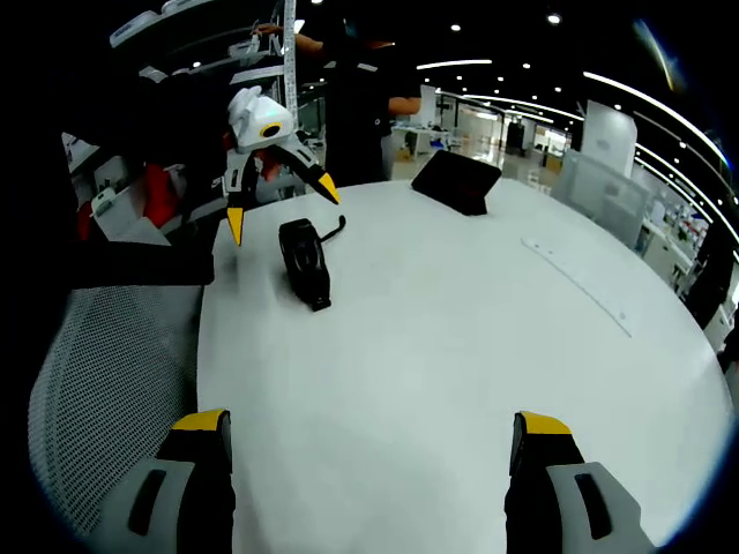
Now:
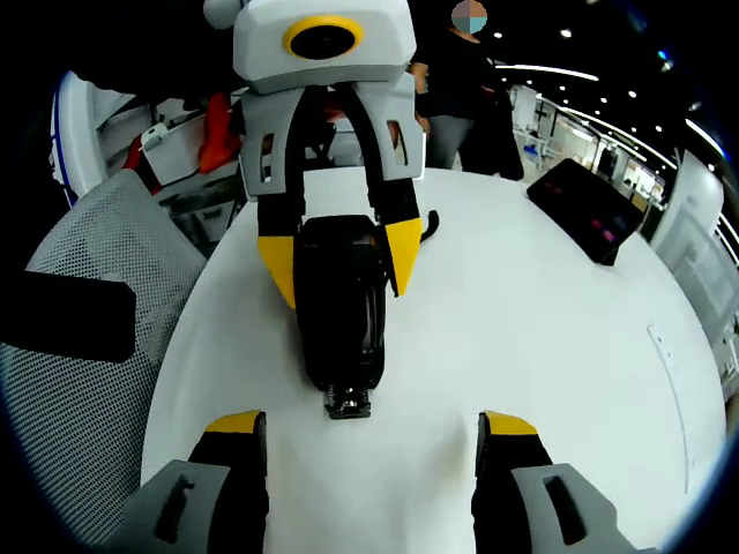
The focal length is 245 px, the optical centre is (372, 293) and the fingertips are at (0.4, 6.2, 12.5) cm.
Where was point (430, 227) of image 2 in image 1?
[340, 225]
